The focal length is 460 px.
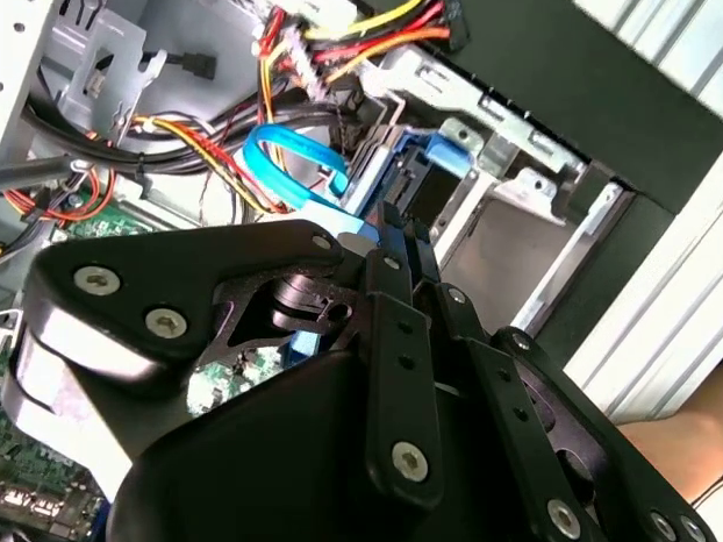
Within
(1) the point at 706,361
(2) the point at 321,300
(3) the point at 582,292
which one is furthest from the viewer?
(1) the point at 706,361

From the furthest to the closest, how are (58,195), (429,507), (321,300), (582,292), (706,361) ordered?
(706,361)
(58,195)
(582,292)
(321,300)
(429,507)

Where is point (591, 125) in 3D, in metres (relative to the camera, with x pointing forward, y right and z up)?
(0.155, 0.078, 0.050)

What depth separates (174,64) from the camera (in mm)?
290

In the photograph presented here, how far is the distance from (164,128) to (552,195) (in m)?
0.20

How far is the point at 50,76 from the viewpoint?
282 mm

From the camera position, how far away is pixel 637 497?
0.09 metres

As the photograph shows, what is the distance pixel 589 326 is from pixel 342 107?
174mm

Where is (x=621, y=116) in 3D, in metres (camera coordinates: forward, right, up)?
(0.155, 0.089, 0.053)

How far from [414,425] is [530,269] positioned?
0.553 ft

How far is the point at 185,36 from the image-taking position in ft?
0.94

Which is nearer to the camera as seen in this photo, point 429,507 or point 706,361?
point 429,507

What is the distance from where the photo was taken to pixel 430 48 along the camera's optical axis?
147mm

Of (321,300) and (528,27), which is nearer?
(321,300)

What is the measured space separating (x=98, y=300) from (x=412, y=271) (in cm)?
9.2

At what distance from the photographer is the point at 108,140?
248mm

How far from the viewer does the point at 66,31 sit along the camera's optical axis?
27.2 cm

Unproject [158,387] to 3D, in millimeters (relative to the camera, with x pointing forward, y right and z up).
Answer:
(68, -30, -17)

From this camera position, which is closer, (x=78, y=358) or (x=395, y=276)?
(x=78, y=358)

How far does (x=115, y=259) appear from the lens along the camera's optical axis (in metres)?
0.08

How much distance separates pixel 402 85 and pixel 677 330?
0.36 m

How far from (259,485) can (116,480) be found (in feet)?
0.07

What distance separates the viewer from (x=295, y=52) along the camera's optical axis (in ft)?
0.46
